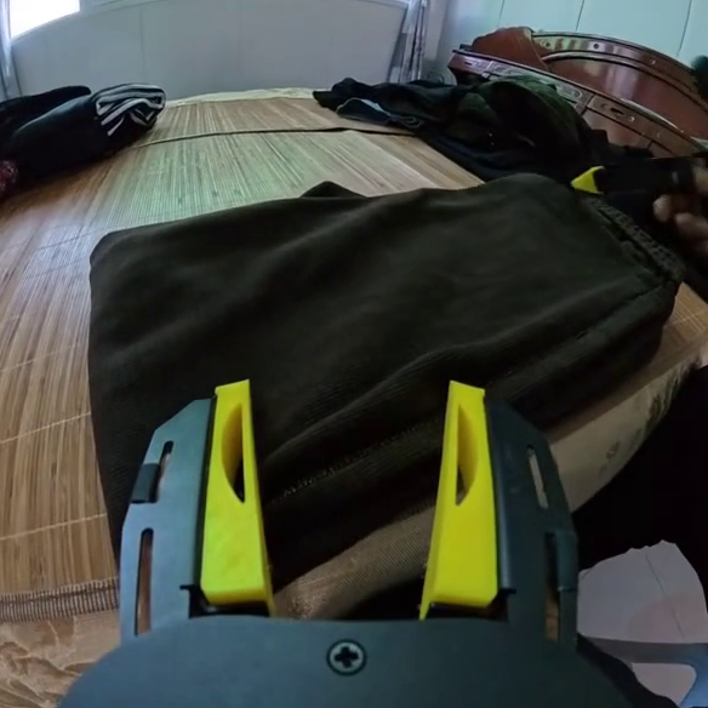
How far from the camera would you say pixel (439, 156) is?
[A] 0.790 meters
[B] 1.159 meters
[A]
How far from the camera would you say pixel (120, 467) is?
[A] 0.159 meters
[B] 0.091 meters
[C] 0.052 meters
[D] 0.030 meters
[A]
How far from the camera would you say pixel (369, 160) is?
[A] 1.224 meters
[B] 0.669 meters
[B]
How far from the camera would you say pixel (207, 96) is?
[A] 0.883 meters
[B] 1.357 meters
[B]
